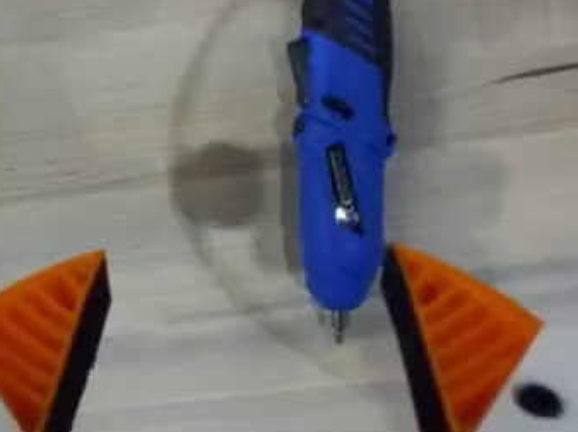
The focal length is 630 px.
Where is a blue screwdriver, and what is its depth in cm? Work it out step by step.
Position in the image: (342, 50)
Edges: (294, 141), (393, 139)
Size in pixels = sqrt((393 - 294)^2 + (141 - 139)^2) = 99 px
Actual size ≈ 5.4 cm
Depth = focal length * actual size / size in pixels = 630 * 5.4 / 99 = 34.4 cm
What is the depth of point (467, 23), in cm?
34.6
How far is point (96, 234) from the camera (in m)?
0.39
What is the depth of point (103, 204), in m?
0.38
